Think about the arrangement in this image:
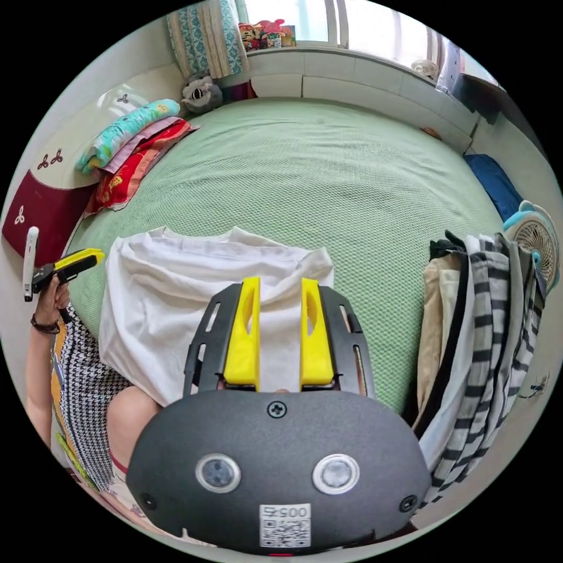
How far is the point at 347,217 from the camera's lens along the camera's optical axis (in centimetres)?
29.6

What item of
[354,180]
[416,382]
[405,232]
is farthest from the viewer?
[354,180]

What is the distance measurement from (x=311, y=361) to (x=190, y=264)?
0.985 ft

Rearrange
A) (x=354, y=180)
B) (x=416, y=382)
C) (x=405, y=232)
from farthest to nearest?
(x=354, y=180) → (x=405, y=232) → (x=416, y=382)

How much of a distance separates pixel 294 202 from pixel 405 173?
384mm

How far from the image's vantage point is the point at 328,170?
34.4 centimetres

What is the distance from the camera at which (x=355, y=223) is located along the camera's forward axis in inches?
11.40

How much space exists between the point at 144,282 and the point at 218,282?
194mm

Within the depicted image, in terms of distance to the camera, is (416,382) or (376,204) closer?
(416,382)

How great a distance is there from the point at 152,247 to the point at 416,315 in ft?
1.80

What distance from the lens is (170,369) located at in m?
0.23

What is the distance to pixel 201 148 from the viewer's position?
0.47m

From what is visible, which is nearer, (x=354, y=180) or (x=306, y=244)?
(x=306, y=244)

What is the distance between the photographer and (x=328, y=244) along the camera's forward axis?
278 millimetres

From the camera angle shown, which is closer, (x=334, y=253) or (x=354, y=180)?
(x=334, y=253)

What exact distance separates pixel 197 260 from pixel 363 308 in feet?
1.00

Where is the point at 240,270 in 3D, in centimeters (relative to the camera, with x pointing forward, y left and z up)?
(27.3, 7.2, 2.4)

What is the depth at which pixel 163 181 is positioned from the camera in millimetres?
410

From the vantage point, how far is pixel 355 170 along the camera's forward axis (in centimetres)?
34.2

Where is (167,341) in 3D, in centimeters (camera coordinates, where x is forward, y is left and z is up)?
(25.0, 21.5, -10.4)

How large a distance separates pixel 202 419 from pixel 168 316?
29.4 centimetres

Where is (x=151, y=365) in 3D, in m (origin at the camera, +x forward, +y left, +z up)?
(0.230, 0.253, -0.153)

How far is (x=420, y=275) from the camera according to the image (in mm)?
240
